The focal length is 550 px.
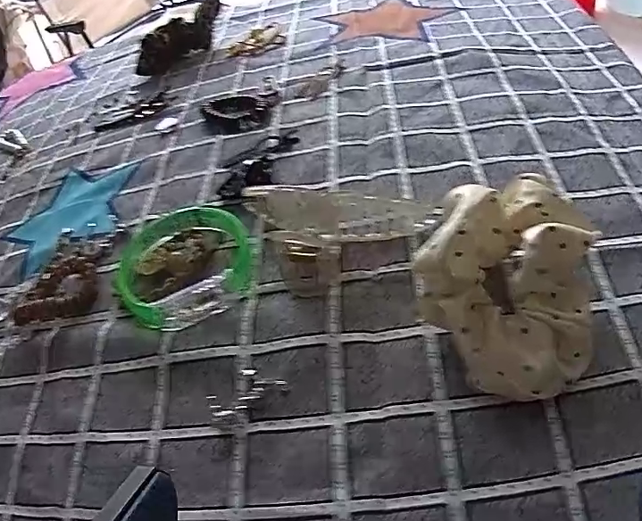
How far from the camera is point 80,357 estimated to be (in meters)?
0.279

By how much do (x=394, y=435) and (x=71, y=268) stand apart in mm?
222

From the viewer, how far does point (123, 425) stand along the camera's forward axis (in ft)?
0.792

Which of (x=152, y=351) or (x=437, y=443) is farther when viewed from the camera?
(x=152, y=351)

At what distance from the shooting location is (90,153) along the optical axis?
17.53 inches

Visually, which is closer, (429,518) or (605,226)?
(429,518)

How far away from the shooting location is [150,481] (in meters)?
0.099

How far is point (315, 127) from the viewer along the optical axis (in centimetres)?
38.2

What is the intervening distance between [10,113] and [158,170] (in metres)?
0.392

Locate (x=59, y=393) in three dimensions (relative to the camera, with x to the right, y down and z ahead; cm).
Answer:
(-14.2, 6.7, 26.5)

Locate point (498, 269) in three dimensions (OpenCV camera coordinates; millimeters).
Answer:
(73, 3, 218)

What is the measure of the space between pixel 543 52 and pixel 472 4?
13.6 centimetres

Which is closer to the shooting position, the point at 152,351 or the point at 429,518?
the point at 429,518

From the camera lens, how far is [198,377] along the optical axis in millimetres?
250

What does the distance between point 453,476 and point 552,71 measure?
1.061 ft

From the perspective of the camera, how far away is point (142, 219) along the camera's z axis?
13.81 inches

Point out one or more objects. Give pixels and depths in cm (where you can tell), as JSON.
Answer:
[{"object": "green bangle", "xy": [185, 265]}, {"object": "brown bead bracelet", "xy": [60, 287]}, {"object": "cream dotted scrunchie", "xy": [511, 296], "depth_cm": 21.6}]

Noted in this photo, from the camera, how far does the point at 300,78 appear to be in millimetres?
442
